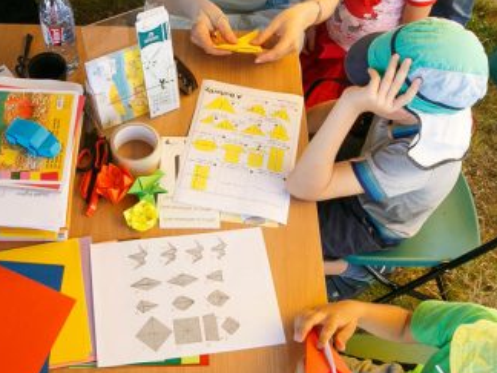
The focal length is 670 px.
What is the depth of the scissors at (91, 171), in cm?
166.7
